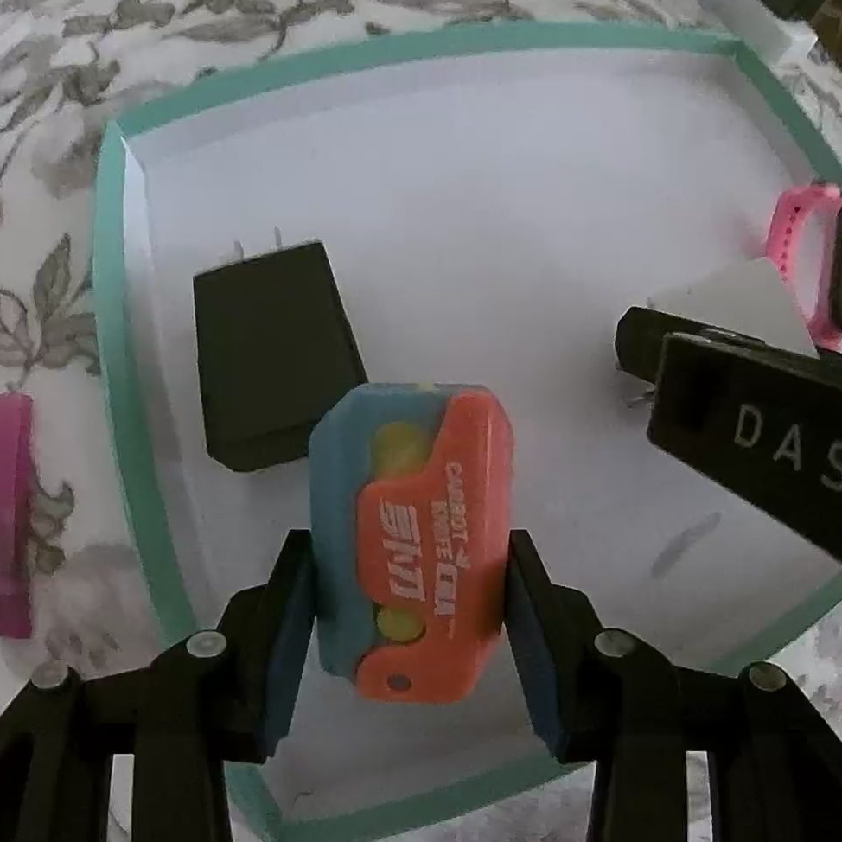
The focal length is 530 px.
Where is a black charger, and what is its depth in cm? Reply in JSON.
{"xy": [271, 352], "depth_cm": 12.6}
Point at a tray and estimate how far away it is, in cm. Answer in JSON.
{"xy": [120, 334], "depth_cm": 13.3}
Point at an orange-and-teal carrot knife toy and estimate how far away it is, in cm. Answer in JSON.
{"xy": [413, 542], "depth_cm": 10.9}
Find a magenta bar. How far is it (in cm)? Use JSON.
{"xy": [5, 516], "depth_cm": 13.3}
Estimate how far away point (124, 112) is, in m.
0.145
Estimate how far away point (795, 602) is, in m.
0.137
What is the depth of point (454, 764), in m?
0.128
